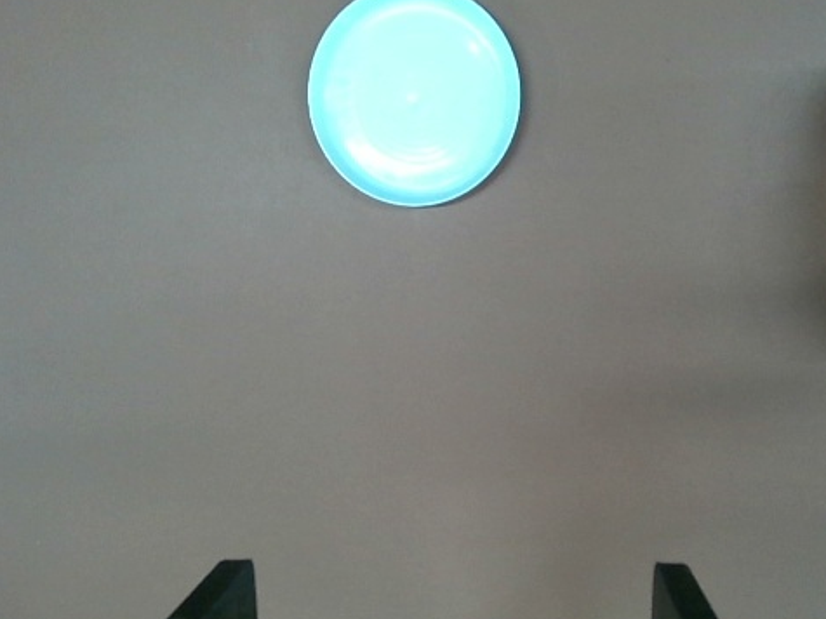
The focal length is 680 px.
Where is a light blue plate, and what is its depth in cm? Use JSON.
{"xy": [414, 82], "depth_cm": 58.9}
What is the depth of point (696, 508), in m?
0.655
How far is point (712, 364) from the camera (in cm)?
62.7
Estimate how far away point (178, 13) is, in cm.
59.3
